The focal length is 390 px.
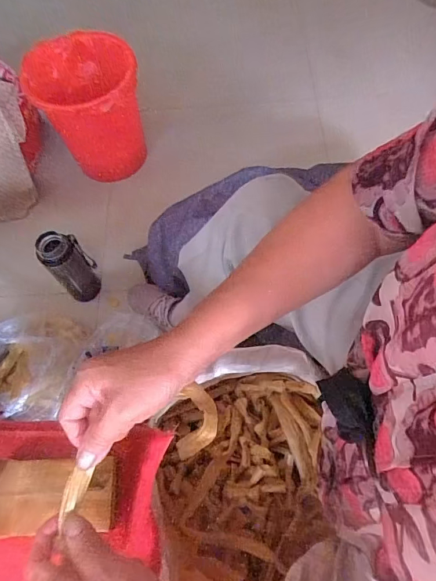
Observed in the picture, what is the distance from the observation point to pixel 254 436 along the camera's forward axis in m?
0.60

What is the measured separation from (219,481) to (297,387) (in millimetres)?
179

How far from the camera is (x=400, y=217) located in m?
0.28

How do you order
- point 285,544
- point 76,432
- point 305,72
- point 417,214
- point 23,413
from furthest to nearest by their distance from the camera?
point 305,72 > point 23,413 > point 285,544 > point 76,432 > point 417,214

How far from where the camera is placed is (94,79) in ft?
3.00

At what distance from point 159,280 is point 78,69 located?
0.52 metres

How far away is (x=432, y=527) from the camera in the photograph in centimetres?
20.6

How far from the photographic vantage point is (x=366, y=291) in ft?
1.47

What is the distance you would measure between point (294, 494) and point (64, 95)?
0.93 meters

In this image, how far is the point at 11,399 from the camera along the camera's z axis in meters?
0.71

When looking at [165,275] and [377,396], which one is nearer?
[377,396]

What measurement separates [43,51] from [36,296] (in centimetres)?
53.5

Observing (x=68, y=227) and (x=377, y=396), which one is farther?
(x=68, y=227)

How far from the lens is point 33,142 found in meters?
0.91

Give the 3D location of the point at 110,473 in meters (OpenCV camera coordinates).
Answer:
(-0.097, 0.164, 0.354)

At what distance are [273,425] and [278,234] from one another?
39.8 centimetres

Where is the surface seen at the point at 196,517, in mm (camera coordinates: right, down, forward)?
(-28, 303, 526)

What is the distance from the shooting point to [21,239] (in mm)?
1007

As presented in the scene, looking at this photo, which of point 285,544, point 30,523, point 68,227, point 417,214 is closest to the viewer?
point 417,214

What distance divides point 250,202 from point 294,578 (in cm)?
43.3

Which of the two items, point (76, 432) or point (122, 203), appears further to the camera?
point (122, 203)

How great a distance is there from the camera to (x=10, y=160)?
2.966 ft

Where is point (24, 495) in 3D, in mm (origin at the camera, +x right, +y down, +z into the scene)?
(-171, 181, 348)
